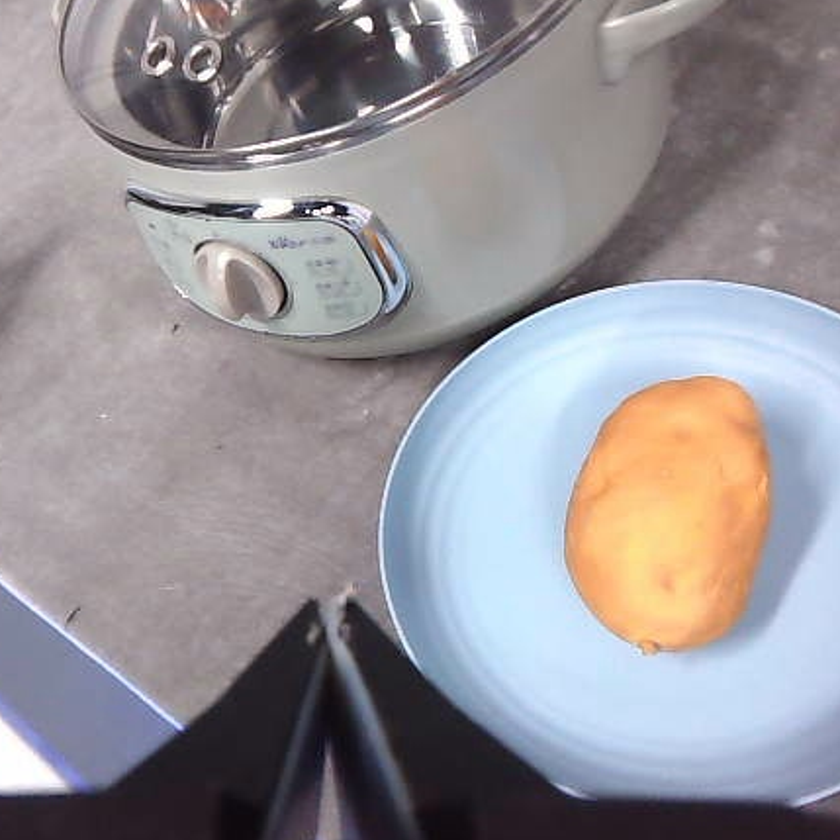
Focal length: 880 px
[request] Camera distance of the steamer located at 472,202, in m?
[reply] 0.317
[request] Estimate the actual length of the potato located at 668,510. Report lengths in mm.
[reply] 88
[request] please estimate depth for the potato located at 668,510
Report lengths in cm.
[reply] 26.9
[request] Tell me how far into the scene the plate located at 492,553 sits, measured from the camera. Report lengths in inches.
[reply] 13.4
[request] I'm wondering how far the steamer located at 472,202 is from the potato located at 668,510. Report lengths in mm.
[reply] 128
